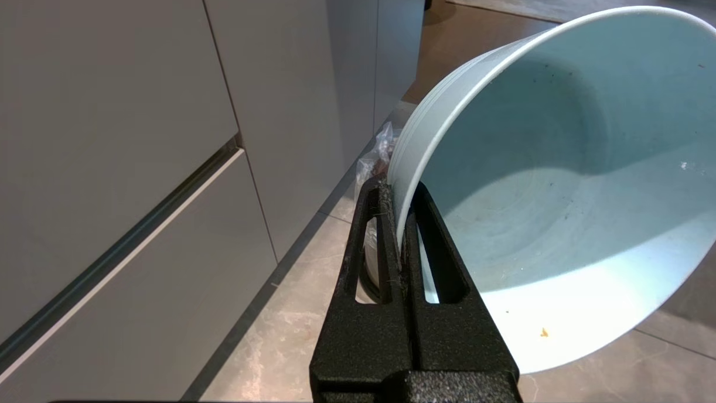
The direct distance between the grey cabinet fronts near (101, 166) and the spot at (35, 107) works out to 7.9 cm.
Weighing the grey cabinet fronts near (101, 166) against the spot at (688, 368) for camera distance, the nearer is the grey cabinet fronts near (101, 166).
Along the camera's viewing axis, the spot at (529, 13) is 192.3 cm out.
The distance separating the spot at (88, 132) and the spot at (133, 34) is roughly 10.2 cm.
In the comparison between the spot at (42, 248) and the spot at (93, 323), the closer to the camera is the spot at (42, 248).
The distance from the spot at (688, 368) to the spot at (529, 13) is 175.3 cm.
